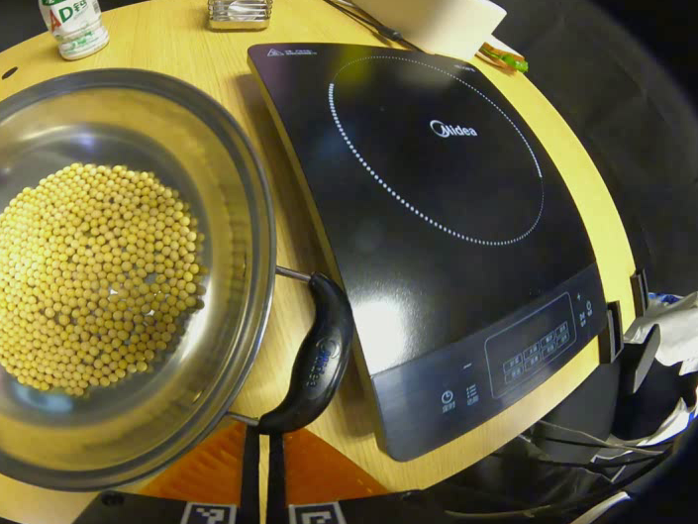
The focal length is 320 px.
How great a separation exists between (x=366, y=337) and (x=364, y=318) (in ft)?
0.037

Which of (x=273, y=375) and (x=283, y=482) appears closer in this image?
(x=283, y=482)

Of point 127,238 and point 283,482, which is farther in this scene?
point 127,238

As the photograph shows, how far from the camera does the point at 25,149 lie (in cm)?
13.5

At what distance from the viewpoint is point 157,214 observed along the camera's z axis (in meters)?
0.181

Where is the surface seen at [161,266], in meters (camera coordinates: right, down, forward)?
(-0.116, 0.003, 0.174)

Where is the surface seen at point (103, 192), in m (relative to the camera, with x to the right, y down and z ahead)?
(-0.169, -0.061, 0.170)

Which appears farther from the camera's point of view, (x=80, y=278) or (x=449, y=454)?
(x=449, y=454)

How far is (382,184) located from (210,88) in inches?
7.82

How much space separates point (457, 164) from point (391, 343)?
148mm

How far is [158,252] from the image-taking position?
0.574 ft

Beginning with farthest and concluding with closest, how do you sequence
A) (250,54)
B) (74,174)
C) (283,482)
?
1. (250,54)
2. (74,174)
3. (283,482)

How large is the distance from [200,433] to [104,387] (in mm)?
91

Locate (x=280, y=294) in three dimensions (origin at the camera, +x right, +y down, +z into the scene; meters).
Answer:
(-0.047, 0.026, 0.213)

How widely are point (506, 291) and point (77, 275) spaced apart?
288mm

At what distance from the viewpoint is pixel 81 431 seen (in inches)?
4.52

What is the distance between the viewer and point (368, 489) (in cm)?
7.4

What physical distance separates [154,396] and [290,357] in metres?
0.095

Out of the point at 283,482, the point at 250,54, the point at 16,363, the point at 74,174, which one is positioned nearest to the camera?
the point at 283,482

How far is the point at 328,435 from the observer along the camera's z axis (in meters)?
0.191

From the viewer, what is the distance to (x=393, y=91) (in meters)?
0.218

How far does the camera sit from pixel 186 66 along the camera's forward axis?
23.8 cm

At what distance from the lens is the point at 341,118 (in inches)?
7.62
